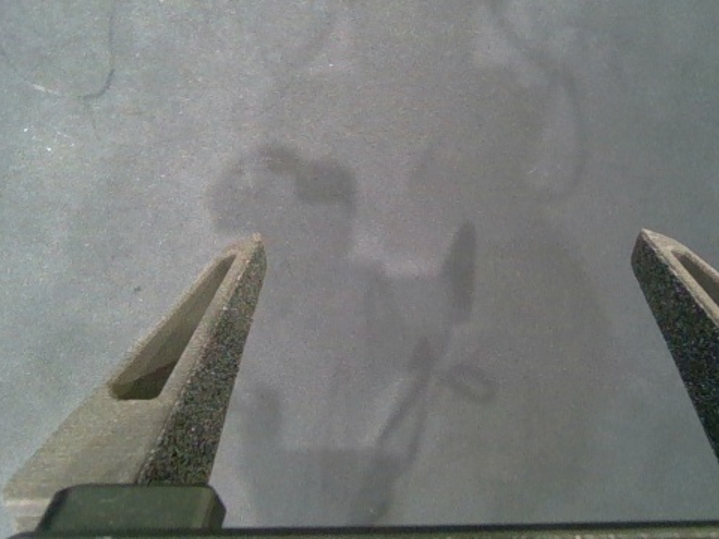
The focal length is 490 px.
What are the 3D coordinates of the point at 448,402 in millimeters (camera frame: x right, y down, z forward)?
(50, 73, 265)

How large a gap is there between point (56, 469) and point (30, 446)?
0.21 meters

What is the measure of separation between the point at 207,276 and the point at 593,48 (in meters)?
0.23

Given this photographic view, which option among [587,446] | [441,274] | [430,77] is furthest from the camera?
[587,446]

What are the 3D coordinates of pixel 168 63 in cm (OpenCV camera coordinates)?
(-8.0, -8.7, 21.4)

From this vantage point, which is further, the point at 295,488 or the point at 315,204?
the point at 295,488

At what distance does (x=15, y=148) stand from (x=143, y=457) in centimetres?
19.5

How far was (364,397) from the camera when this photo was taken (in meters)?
0.26

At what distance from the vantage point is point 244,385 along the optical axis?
247 mm

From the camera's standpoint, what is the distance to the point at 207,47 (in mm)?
214

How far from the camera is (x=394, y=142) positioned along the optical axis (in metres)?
0.23

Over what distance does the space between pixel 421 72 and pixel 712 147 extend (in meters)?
0.17

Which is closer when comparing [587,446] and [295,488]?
[295,488]

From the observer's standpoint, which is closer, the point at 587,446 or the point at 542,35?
the point at 542,35

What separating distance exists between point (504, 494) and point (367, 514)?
0.270 ft

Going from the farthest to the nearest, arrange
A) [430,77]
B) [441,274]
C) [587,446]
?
1. [587,446]
2. [441,274]
3. [430,77]

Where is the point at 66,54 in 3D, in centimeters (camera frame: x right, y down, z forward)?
(-11.8, -8.7, 20.9)

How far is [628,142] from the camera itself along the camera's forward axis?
0.811 feet

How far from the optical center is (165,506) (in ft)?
0.21

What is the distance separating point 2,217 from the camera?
218 mm

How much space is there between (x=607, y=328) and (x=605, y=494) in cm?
11.3

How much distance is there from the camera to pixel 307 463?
261 millimetres

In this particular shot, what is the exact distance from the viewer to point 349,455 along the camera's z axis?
0.26m
